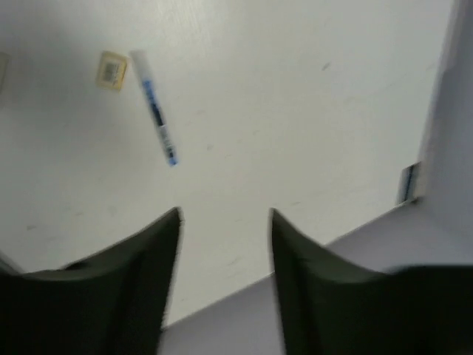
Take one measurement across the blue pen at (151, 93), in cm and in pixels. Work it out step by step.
True span ≈ 14.1 cm
Opposite edges: (136, 50), (176, 163)
Span in the image = √((176 - 136)² + (163 - 50)²) = 120 px
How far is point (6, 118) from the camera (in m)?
0.285
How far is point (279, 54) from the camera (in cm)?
35.6
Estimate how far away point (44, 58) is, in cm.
27.1
